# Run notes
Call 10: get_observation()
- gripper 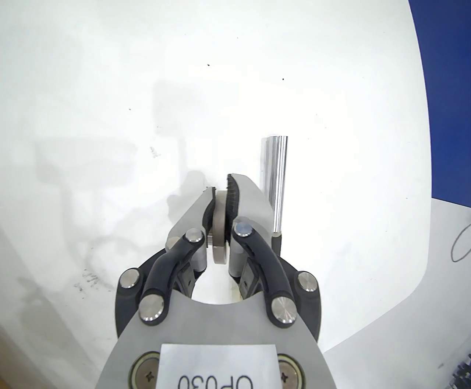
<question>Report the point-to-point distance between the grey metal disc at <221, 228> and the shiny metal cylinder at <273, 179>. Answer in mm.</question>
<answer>My estimate is 80mm.</answer>
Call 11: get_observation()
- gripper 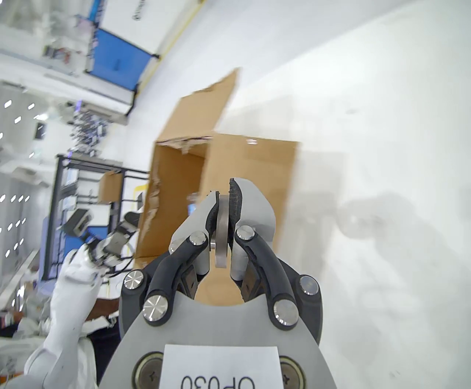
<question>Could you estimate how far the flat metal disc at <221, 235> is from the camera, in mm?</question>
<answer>101mm, roughly.</answer>
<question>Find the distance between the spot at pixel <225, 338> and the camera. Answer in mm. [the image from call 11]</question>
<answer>Close to 51mm.</answer>
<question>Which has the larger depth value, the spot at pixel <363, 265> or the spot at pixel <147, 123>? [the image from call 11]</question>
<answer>It's the spot at pixel <147, 123>.</answer>
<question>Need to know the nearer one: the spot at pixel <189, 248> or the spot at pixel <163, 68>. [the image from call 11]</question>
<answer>Should be the spot at pixel <189, 248>.</answer>
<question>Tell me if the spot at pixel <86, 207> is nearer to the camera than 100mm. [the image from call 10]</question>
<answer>no</answer>
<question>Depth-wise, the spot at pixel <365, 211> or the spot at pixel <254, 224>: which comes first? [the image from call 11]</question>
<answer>The spot at pixel <254, 224>.</answer>
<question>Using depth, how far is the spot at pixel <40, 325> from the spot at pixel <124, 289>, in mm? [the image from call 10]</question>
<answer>Approximately 195mm.</answer>
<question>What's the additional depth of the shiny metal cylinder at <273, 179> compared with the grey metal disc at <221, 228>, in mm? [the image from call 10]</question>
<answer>Approximately 59mm.</answer>
